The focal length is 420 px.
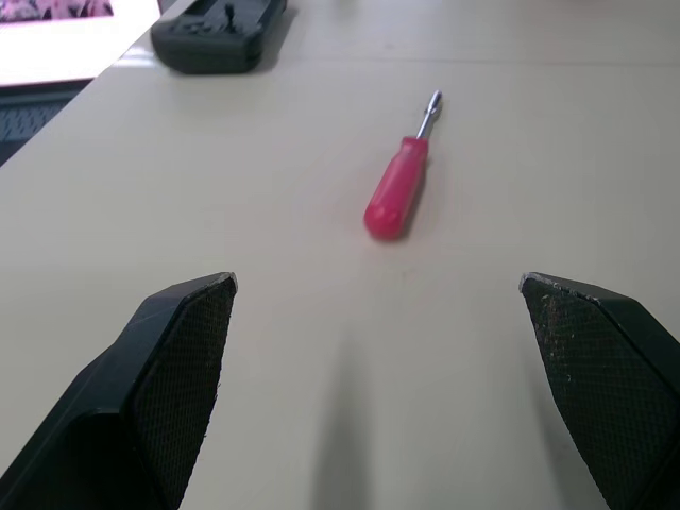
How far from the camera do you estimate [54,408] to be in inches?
2.22

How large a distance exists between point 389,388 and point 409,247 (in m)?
0.083

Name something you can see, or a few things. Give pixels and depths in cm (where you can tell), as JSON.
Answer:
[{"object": "cream table", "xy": [595, 137]}, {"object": "red-handled screwdriver", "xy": [397, 197], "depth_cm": 22.6}, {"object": "dark handheld console", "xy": [218, 24], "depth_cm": 39.2}]

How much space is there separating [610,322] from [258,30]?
1.311ft

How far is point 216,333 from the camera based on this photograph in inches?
3.45

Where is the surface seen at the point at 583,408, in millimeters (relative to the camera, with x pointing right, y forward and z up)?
(44, 75, -28)

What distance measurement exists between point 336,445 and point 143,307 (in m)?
0.103

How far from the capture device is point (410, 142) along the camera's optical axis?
0.260 meters

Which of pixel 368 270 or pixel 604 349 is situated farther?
pixel 368 270

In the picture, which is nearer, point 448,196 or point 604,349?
point 604,349

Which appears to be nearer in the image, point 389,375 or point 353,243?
point 389,375

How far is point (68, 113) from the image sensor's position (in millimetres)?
355

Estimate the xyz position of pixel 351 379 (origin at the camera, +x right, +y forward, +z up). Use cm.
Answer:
(0.4, 16.7, -5.0)

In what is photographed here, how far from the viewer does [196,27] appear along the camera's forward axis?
37.5cm

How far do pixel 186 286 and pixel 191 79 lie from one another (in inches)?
14.73

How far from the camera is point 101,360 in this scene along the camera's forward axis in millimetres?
61

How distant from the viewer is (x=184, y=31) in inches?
14.70

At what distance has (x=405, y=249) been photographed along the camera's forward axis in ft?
0.728
